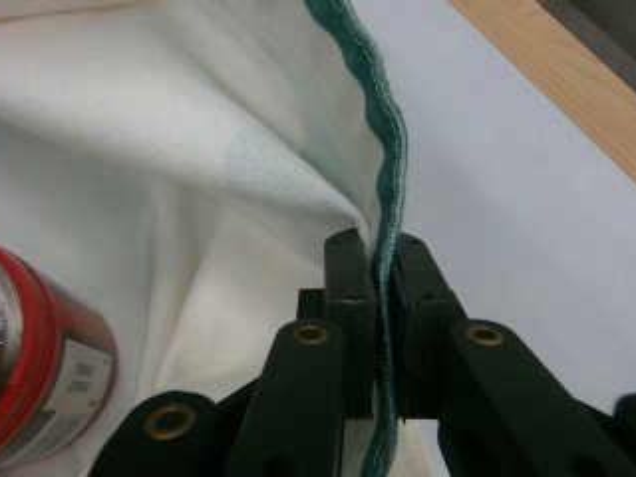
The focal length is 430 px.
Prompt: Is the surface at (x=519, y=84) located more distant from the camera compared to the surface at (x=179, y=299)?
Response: yes

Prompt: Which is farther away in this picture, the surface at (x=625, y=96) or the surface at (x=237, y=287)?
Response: the surface at (x=625, y=96)

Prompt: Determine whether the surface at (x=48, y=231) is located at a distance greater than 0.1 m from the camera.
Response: yes

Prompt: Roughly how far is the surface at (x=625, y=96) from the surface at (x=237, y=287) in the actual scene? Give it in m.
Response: I'd say 0.306 m.

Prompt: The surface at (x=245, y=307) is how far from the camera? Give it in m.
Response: Its depth is about 0.187 m.

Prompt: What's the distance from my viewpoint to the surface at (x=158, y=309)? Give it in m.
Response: Looks like 0.182 m.

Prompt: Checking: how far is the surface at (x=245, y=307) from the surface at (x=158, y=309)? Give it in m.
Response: Roughly 0.036 m in a straight line.

